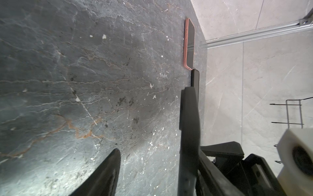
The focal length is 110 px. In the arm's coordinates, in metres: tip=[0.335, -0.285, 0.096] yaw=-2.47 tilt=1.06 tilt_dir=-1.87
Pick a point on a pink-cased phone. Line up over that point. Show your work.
Pink-cased phone: at (189, 44)
Spot straight below the gripper: (103, 137)
Gap right in the picture ≈ 0.276 m
Gap up in the picture ≈ 0.217 m
Picture right, in the arm's axes = (cos(yaw), sin(yaw)) = (cos(-2.47), sin(-2.47)) = (-0.783, -0.622)
Picture up, in the arm's axes = (-sin(yaw), cos(yaw)) = (0.622, -0.783)
Move = gap right × picture right + gap up × picture up = 0.276 × (-0.783, -0.622) + 0.217 × (0.622, -0.783) = (-0.081, -0.342) m
Goal = tip + move = (0.335, -0.285) + (-0.081, -0.342) = (0.254, -0.627) m
Distance to move = √((-0.081)² + (-0.342)²) = 0.351 m
Lined up before moving (within 0.02 m)? 0.351 ≥ 0.02, so no
